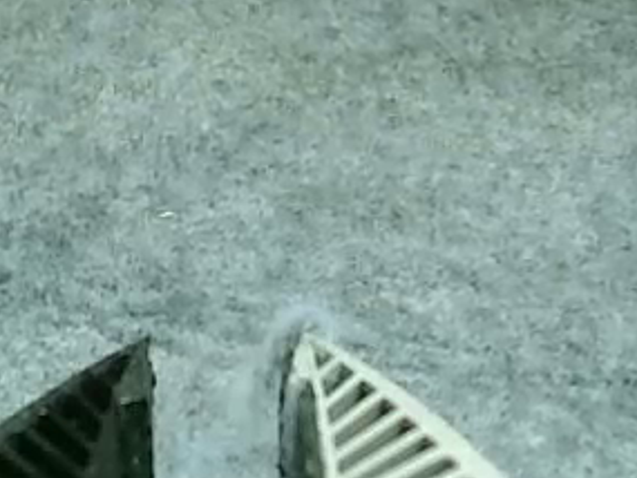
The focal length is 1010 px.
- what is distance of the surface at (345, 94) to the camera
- 22.0 centimeters.
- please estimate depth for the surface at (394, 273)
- 20.8 centimeters.
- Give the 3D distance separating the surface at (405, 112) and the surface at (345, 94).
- 1.4 centimeters.
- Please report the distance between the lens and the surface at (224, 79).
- 21.8 centimeters.
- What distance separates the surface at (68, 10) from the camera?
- 22.0 centimeters.
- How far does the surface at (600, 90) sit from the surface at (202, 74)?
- 8.7 centimeters.
